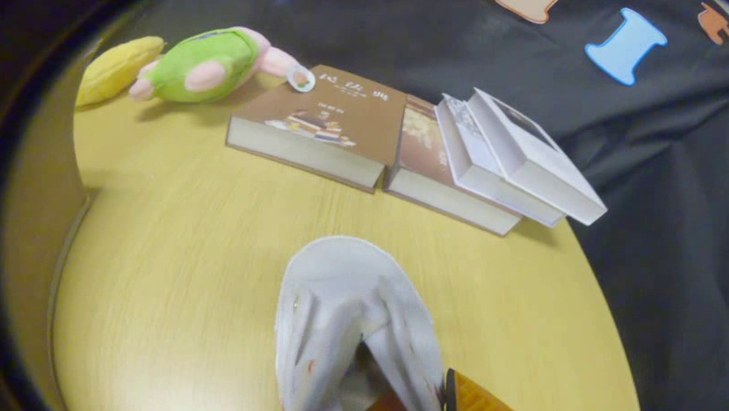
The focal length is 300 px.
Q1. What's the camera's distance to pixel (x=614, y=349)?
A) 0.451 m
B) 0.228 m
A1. B

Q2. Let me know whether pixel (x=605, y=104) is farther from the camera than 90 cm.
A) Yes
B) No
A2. B

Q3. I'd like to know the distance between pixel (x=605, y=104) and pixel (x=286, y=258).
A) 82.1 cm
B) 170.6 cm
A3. A

